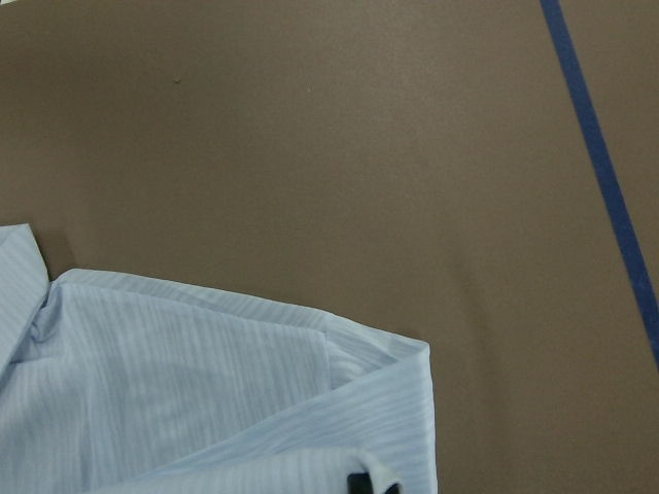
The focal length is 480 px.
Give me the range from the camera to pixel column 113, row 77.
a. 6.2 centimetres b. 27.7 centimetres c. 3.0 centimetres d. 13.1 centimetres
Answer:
b.
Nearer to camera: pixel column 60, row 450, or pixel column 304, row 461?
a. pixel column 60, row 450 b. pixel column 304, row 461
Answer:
b.
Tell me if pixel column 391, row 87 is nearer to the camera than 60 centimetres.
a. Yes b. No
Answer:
a.
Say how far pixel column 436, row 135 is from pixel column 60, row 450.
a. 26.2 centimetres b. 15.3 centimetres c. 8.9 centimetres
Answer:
a.
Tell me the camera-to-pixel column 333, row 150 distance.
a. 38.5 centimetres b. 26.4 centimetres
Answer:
b.
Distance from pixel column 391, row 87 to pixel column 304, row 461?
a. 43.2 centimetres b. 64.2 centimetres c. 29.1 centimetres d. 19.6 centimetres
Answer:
d.
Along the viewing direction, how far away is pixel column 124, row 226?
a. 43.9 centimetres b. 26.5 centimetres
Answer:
b.
